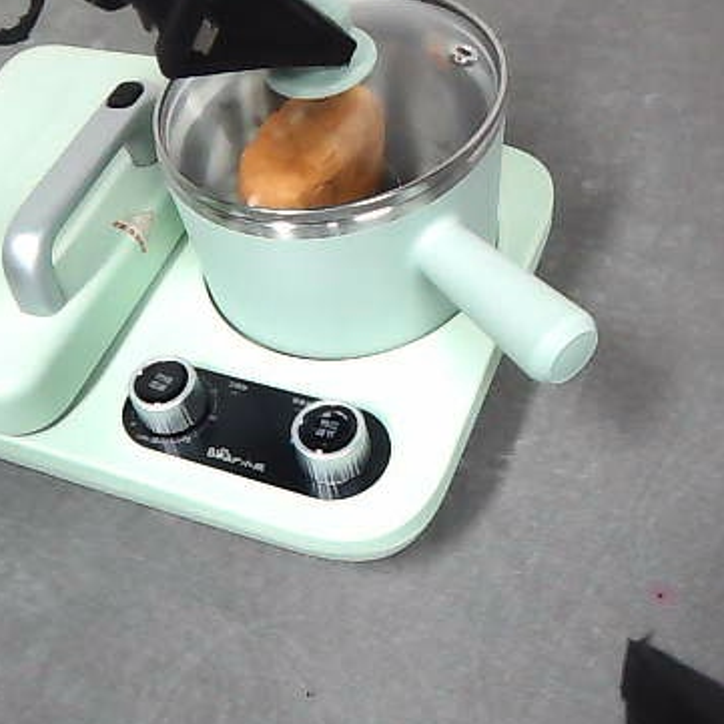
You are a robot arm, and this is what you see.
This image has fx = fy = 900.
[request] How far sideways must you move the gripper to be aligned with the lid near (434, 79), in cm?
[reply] right: 6.4
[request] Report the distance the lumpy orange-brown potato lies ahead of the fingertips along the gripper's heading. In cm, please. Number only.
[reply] 31.4
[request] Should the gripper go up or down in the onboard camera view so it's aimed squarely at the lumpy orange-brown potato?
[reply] up
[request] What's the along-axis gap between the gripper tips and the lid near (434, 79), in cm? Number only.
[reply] 34.3
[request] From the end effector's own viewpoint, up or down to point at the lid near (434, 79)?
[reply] up
